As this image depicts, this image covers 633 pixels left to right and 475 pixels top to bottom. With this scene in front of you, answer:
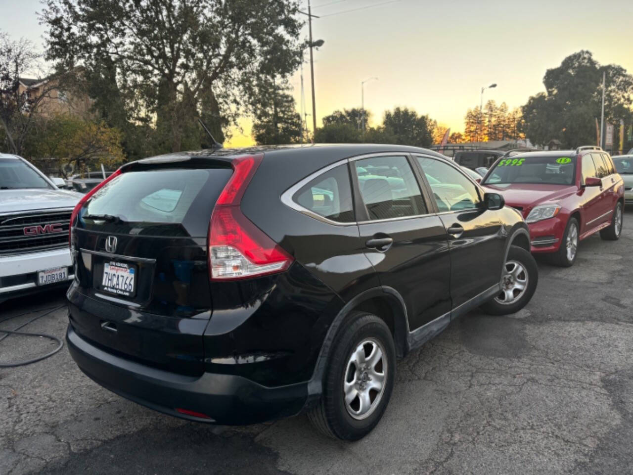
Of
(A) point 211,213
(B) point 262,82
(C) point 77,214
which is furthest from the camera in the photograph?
(B) point 262,82

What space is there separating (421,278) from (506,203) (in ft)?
13.9

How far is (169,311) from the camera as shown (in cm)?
230

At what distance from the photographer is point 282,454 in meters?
2.67

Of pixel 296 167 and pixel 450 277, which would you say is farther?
pixel 450 277

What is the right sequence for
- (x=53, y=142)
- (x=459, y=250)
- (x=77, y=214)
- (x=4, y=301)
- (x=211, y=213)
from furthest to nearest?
1. (x=53, y=142)
2. (x=4, y=301)
3. (x=459, y=250)
4. (x=77, y=214)
5. (x=211, y=213)

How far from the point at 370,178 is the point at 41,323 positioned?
155 inches

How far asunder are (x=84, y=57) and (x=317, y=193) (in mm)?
24272

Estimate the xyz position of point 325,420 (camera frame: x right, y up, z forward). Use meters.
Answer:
(0.05, -0.98, 2.51)

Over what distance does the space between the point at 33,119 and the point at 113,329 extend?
17.2 m

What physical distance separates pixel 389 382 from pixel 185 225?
1595mm

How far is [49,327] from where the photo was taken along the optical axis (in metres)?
4.74

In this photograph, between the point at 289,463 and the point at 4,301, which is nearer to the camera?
the point at 289,463

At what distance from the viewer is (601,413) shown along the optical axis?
2.98 meters

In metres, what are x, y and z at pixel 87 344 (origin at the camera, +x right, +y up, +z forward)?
(-1.34, -0.62, 2.73)

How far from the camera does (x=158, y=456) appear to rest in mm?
2656

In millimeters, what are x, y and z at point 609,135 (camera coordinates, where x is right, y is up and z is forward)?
(20517, 7163, 32656)

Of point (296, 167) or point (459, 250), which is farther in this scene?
point (459, 250)

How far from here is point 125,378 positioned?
95.5 inches

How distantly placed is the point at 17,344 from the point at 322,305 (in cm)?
348

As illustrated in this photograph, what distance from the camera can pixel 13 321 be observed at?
16.3ft

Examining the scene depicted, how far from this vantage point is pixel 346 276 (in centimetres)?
251

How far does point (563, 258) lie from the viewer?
6.69 metres
